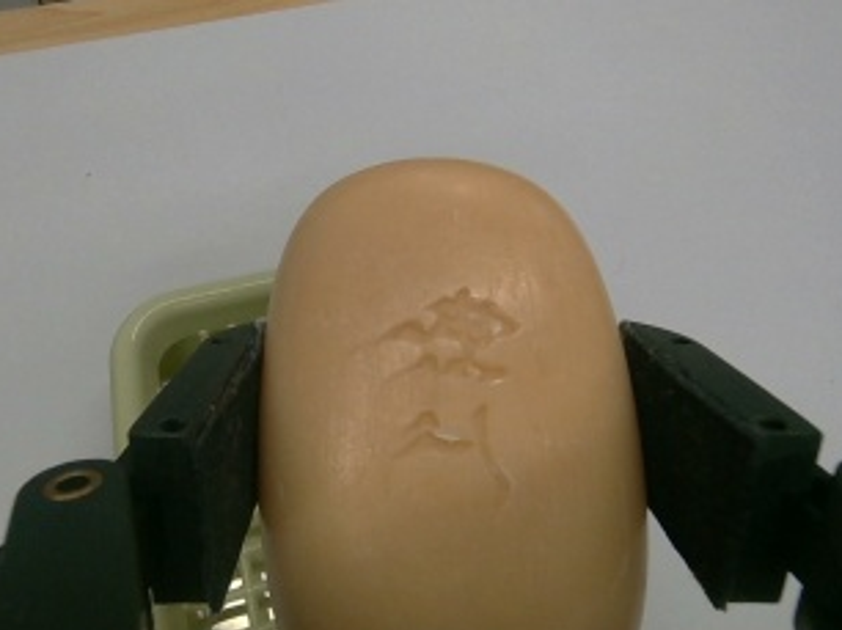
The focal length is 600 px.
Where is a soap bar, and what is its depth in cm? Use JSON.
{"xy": [449, 471], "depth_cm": 7.4}
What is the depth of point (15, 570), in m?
0.05
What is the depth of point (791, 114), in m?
0.27
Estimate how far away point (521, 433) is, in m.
0.08
